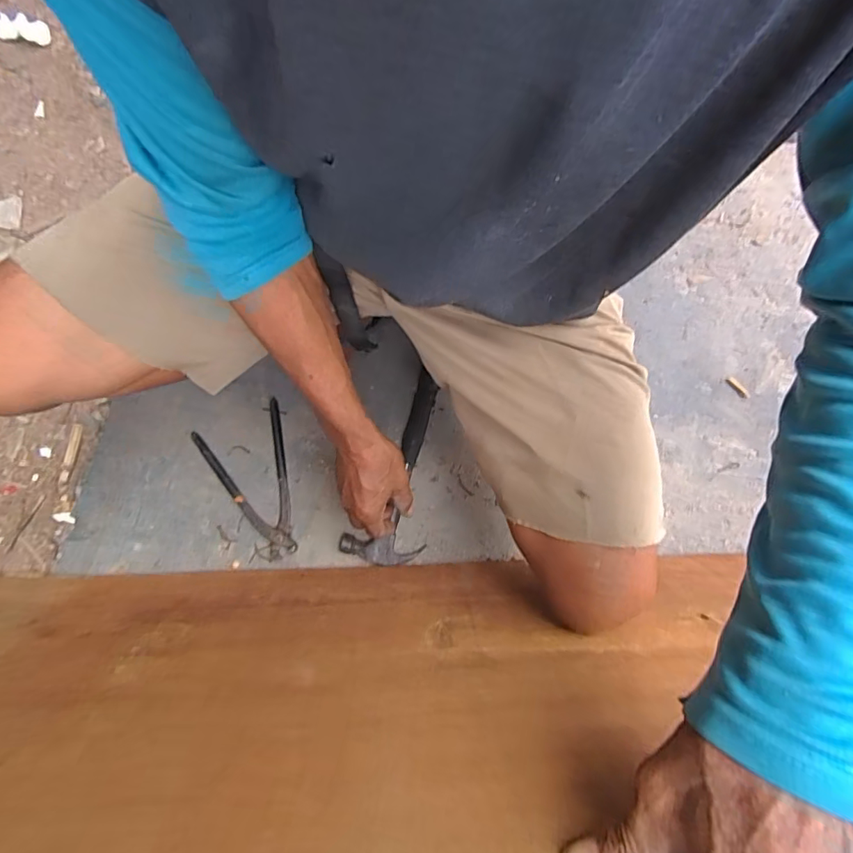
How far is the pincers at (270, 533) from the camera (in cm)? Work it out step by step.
Opposite edges: (275, 398), (268, 560)
Actual size across the line of sight ≈ 22.3 cm
Size in pixels = √((275 − 268)² + (560 − 398)²) = 162 px
Focal length ≈ 490 px
Distance = focal length × actual size ÷ size in pixels = 490 × 22.3 ÷ 162 = 67.5 cm
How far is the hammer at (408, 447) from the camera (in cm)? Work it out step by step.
Opposite edges: (428, 372), (343, 553)
Actual size across the line of sight ≈ 28.3 cm
Size in pixels = √((428 − 343)² + (553 − 372)²) = 200 px
Distance = focal length × actual size ÷ size in pixels = 490 × 28.3 ÷ 200 = 69.3 cm
